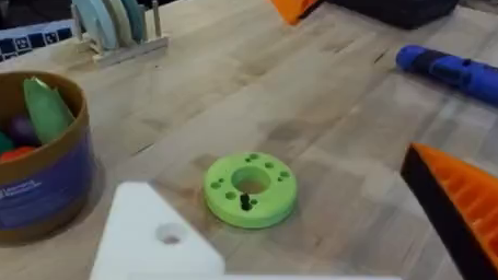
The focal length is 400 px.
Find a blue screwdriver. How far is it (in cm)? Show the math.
Pixel: (483, 81)
Endpoints: (475, 99), (485, 64)
Apparent size = √((485 - 475)² + (99 - 64)²) = 36 px
Actual size ≈ 4.6 cm
Distance from the camera = focal length × actual size / apparent size = 400 × 4.6 / 36 = 51.1 cm
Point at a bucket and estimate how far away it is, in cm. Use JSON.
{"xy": [1, 164], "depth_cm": 28.1}
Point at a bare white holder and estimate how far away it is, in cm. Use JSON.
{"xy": [154, 245], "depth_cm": 10.6}
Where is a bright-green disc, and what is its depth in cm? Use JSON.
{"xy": [250, 187], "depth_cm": 39.4}
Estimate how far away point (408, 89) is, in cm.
56.1
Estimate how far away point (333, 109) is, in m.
0.516
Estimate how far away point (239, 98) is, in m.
0.534
